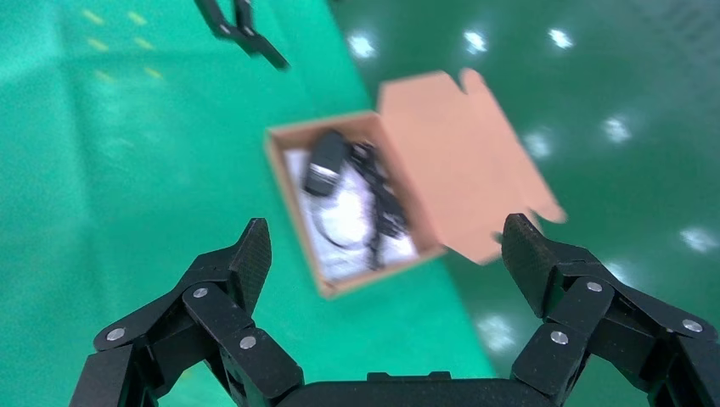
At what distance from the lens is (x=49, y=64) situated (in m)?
0.503

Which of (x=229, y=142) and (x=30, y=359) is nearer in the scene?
(x=30, y=359)

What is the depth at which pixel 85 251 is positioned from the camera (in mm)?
423

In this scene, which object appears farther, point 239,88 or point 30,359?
point 239,88

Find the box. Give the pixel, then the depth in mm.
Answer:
(294,213), 518 mm

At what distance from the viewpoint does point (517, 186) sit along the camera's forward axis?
592 millimetres

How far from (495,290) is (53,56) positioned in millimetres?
725

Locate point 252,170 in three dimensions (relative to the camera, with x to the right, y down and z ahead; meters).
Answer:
(-0.158, -0.054, 0.533)

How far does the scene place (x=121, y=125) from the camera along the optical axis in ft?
1.636

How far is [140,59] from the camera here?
0.551m

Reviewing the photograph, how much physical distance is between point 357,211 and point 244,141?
7.79 inches

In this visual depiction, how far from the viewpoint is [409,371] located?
48.4cm

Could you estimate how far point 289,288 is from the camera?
47.9 cm

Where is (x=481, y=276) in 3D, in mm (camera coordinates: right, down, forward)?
(186, 108, 578)

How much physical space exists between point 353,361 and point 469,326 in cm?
18.4

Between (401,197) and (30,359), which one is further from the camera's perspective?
(401,197)

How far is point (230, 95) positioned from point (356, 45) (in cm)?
27.6

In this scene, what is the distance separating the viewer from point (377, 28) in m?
0.750
